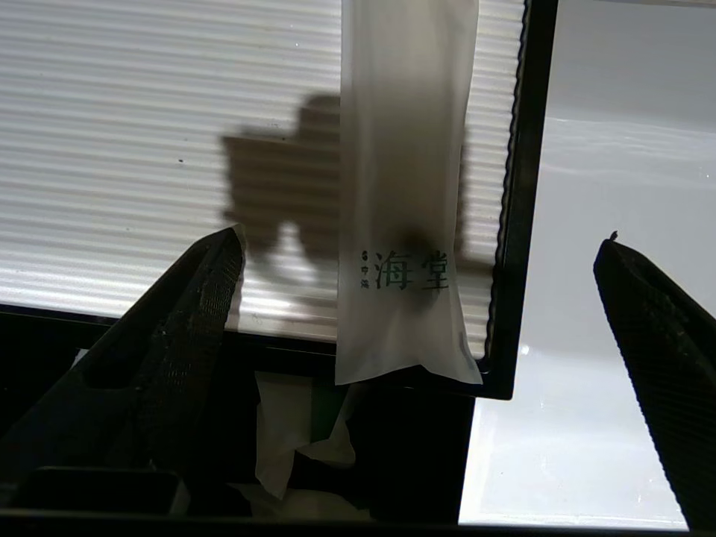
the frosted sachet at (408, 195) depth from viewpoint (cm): 12.5
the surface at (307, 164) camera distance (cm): 14.3
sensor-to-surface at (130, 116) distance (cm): 14.7
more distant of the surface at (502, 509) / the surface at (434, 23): surface at (502, 509)
